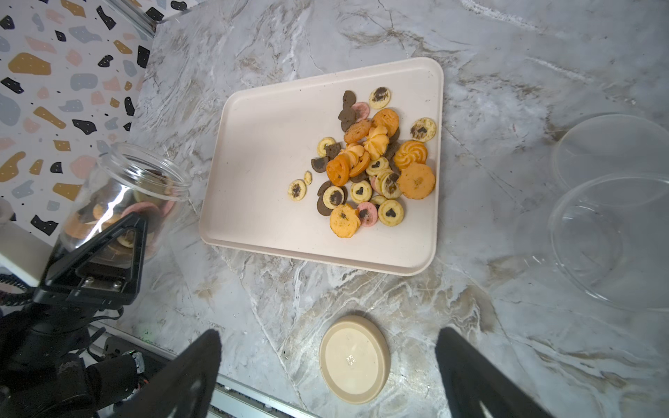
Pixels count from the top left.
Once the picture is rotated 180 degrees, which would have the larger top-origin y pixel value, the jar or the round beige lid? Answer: the jar
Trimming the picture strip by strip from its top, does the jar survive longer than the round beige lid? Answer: no
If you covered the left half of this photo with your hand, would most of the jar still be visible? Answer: no
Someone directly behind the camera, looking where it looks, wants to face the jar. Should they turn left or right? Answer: left
